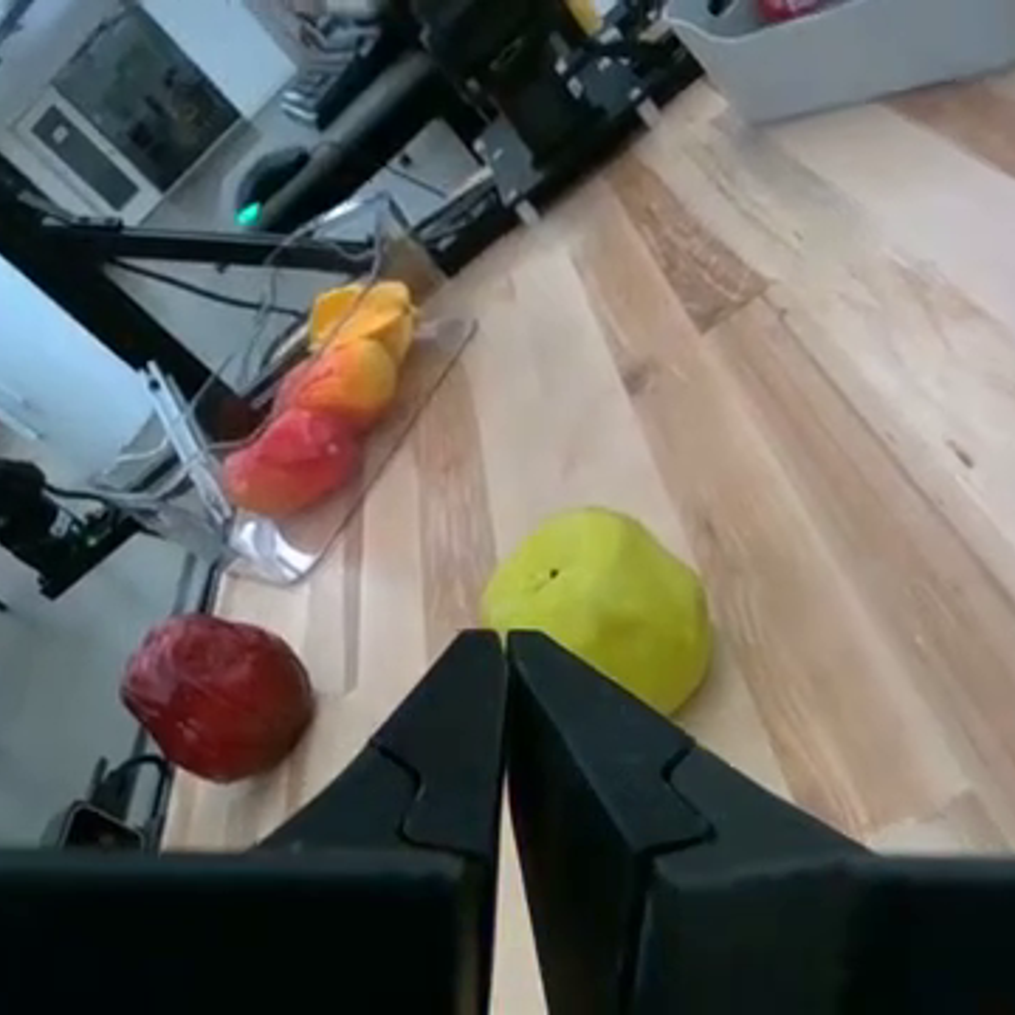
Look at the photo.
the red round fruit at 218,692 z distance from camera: 421 mm
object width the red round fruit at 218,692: 87 mm
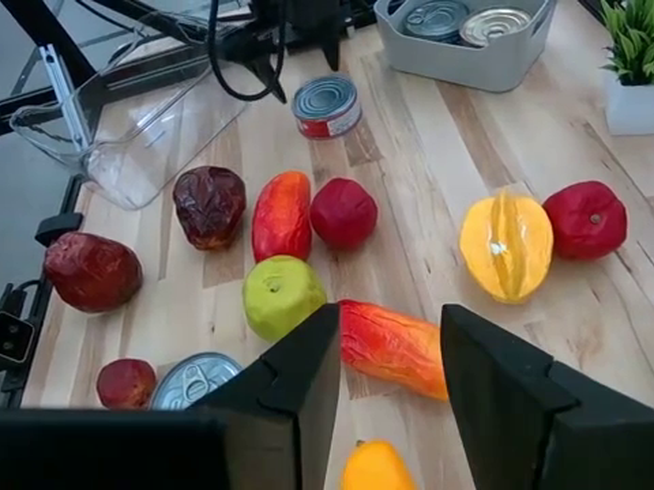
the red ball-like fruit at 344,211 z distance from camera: 409 mm
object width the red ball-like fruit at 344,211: 61 mm
